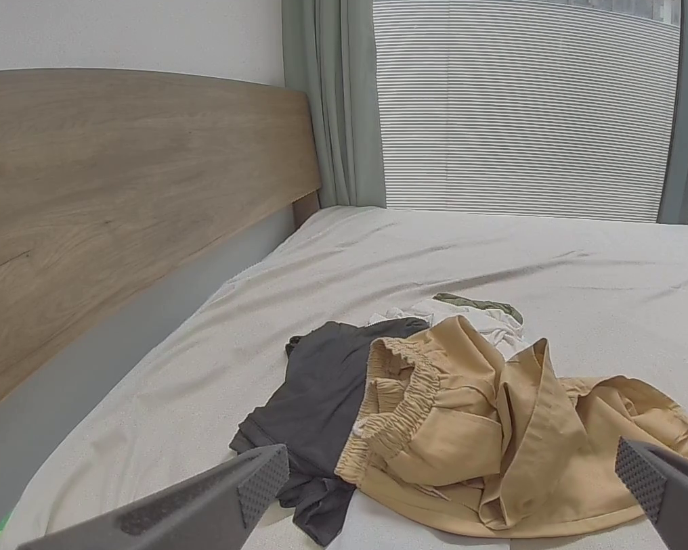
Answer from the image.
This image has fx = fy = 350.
Quick one: depth of pixel x=301, y=502 (centimetres)?
32.4 cm

Quick one: depth of pixel x=575, y=450 (centimetres)?
27.1 cm

Quick one: depth of pixel x=298, y=300 (centimetres)?
74.8 cm

Quick one: depth of pixel x=311, y=103 (centimetres)?
133.3 cm

Quick one: depth of pixel x=519, y=366 (centimetres)?
32.3 cm

Quick one: depth of pixel x=250, y=356 (centimetres)?
58.7 cm

